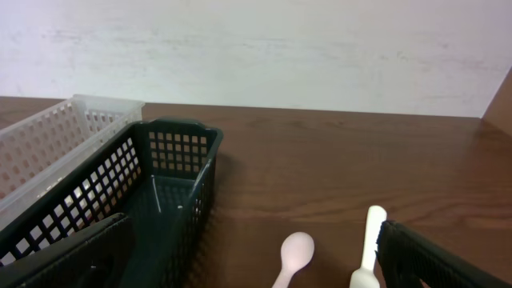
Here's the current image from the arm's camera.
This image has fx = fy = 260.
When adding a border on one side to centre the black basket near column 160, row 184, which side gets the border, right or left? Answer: left
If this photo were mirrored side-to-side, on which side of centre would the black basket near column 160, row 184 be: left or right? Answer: right
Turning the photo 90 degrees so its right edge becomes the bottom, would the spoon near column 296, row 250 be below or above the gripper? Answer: below
